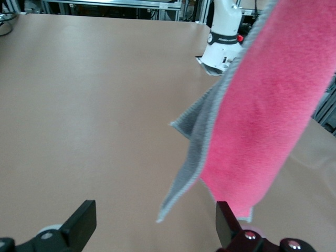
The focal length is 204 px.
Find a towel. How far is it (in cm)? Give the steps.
Position in the image: (263, 131)
Edges: (210, 89), (296, 141)
Apparent span = √((296 − 210)² + (141 − 89)²) = 100 px
Actual span ≈ 9.2 cm
Distance = focal length × actual span ÷ apparent span = 204 × 9.2 ÷ 100 = 18.8 cm
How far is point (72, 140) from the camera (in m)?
0.512
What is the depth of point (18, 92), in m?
0.630
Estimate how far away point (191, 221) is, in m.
0.398
